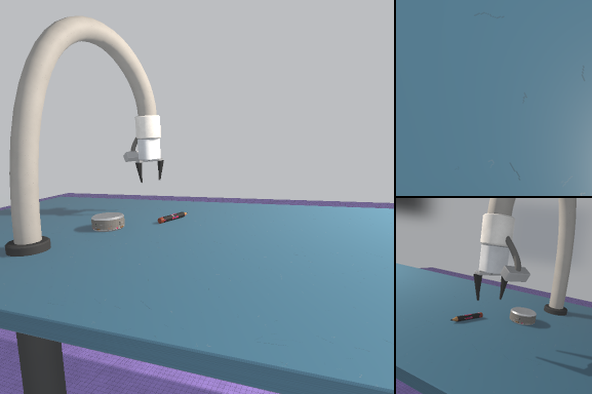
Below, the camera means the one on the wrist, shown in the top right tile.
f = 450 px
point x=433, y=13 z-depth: 17.2 cm.
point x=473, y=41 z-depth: 17.9 cm.
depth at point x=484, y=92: 19.1 cm.
